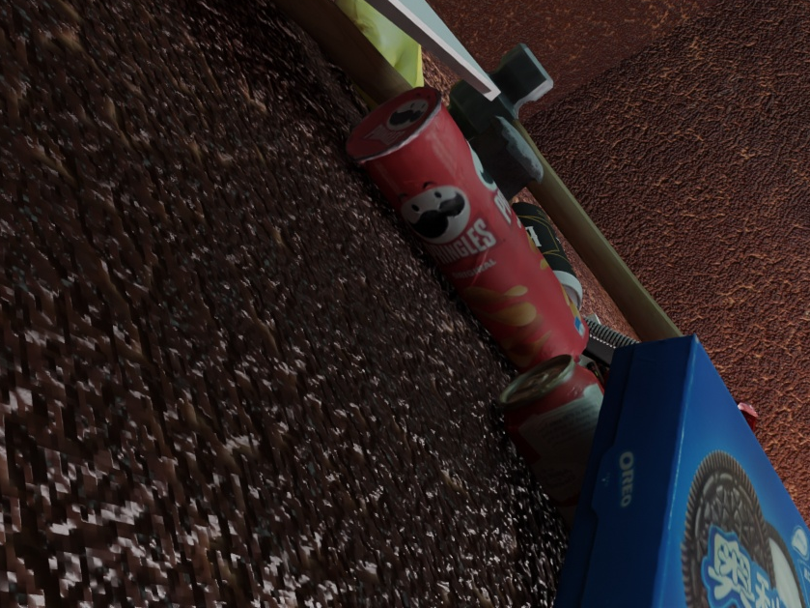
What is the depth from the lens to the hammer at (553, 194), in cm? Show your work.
Edges: (466, 83), (671, 337)
Physical size parallel to the image plane ~ 28.2 cm
Size in the image = sqrt((671 - 466)**2 + (337 - 83)**2) = 326 px
Focal length ~ 890 px
Depth = focal length * physical size / size in the image = 890 * 28.2 / 326 = 77.0 cm
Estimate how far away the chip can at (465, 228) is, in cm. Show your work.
Edges: (382, 103), (545, 360)
Physical size parallel to the image plane ~ 21.8 cm
Size in the image = sqrt((545 - 382)**2 + (360 - 103)**2) = 304 px
Depth = focal length * physical size / size in the image = 890 * 21.8 / 304 = 63.8 cm
